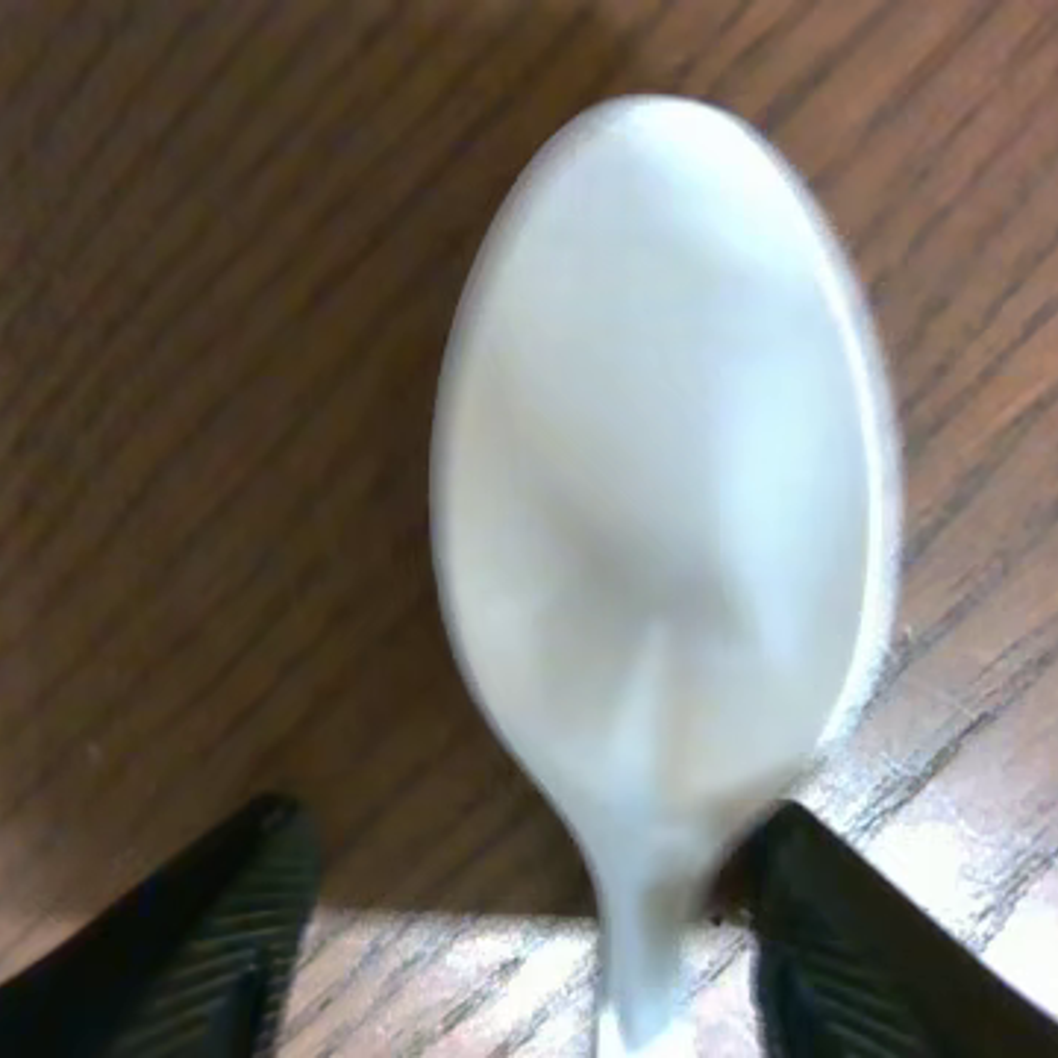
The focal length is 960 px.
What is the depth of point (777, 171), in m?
0.083
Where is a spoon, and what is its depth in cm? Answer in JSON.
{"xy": [665, 442], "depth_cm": 8.2}
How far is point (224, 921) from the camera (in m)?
0.079
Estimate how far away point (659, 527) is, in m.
0.084
